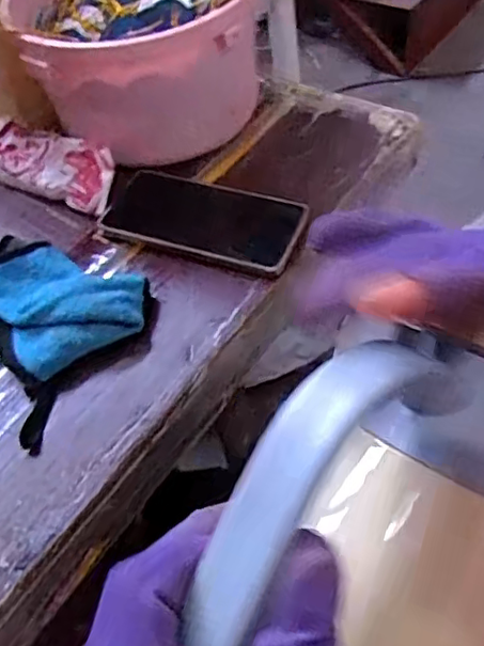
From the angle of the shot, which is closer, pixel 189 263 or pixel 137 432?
pixel 137 432

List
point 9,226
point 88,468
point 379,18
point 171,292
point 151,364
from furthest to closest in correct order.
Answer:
point 379,18
point 9,226
point 171,292
point 151,364
point 88,468

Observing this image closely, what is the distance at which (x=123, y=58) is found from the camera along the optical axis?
19.66 inches

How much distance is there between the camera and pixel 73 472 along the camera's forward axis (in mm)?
415

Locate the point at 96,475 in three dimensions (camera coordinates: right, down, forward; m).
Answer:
(-0.091, 0.095, 0.413)

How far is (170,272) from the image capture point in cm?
51.6

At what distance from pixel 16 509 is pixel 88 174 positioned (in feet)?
0.962

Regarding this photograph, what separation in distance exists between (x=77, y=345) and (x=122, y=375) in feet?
0.124

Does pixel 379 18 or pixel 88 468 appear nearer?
pixel 88 468

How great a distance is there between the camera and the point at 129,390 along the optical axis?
0.446m

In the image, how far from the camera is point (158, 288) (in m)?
0.510

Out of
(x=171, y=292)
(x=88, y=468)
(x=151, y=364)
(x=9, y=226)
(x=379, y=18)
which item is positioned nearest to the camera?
(x=88, y=468)

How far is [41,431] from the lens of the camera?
0.436 metres

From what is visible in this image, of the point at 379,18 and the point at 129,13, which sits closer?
the point at 129,13

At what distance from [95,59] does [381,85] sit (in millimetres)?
1570

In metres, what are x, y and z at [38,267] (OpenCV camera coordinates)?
(-0.159, -0.044, 0.508)

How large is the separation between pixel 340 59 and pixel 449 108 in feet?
1.199

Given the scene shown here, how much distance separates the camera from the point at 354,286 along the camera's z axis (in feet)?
0.678

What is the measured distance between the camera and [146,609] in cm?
18.9

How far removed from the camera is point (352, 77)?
191.9 centimetres

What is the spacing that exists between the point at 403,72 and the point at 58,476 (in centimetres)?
182.2

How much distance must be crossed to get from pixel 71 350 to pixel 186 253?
0.120 meters

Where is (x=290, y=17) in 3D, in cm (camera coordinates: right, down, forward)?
(7.3, -46.5, 94.3)
